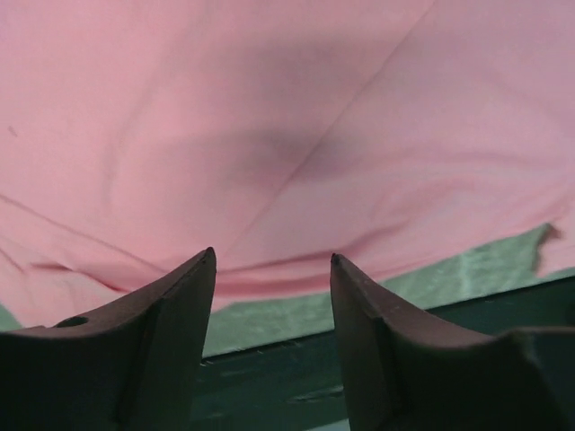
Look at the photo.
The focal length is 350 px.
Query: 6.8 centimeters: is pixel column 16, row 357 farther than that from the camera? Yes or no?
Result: No.
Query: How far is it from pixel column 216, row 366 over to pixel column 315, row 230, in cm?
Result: 14.1
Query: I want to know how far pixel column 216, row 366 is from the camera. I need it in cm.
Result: 28.5
